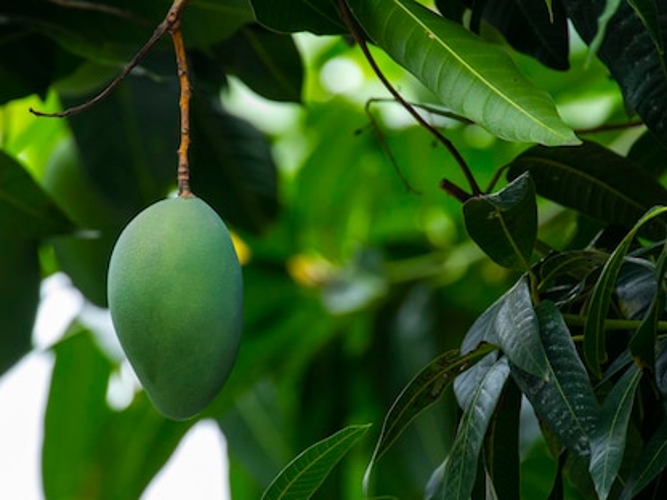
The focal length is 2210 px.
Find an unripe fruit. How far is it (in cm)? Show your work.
Pixel: (177, 303)
Opposite edges: (170, 199), (185, 419)
Apparent span = √((185 - 170)² + (419 - 199)²) = 221 px
True span ≈ 11.0 cm
Distance = focal length · true span / apparent span = 2210 · 11.0 / 221 = 110.0 cm
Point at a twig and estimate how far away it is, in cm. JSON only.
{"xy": [404, 101], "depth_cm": 124.4}
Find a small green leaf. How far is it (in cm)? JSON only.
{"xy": [592, 181], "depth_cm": 130.0}
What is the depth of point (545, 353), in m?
1.11
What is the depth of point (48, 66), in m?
1.59
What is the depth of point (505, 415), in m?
1.20
